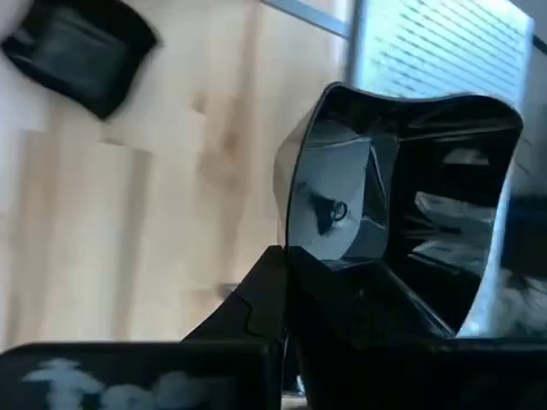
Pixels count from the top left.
[INFO] camera range to the point at x=112, y=88: 297 millimeters
[INFO] larger camera distance the point at x=536, y=188 or the point at x=422, y=46: The point at x=536, y=188
[INFO] nearer of the point at x=135, y=297 and the point at x=460, y=284: The point at x=460, y=284
[INFO] distance camera to the point at x=241, y=96: 373 millimeters
[INFO] the point at x=174, y=179 distance from viewpoint: 343 millimeters
[INFO] direct distance the point at x=174, y=179–the point at x=112, y=88: 94 millimeters
